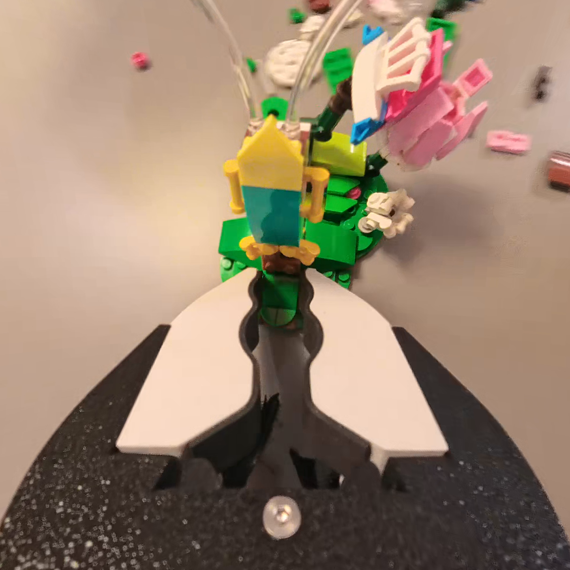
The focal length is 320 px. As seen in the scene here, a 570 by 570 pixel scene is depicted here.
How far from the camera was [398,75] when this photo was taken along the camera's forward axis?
10.1cm

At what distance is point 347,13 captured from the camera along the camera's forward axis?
0.256 ft

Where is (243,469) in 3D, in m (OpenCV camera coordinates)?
(-0.019, 0.082, 0.137)

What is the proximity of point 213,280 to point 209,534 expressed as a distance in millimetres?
121

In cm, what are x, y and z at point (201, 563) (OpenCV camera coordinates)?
(-1.2, 3.9, 4.3)

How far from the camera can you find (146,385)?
74 mm

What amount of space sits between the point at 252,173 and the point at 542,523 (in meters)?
0.09

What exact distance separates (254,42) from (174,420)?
0.678 ft

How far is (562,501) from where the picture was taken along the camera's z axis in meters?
0.13

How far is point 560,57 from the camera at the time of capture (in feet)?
0.57

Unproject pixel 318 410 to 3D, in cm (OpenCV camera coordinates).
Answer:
(0.7, 2.8, 6.9)

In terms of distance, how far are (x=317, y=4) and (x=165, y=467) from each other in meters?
0.23

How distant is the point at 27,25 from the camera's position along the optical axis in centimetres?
19.7

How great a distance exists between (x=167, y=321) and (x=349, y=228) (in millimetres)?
97

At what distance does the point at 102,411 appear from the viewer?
6.8 centimetres

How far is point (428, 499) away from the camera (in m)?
0.06

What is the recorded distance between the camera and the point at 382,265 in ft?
0.51

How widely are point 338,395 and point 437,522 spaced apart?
3.0 centimetres
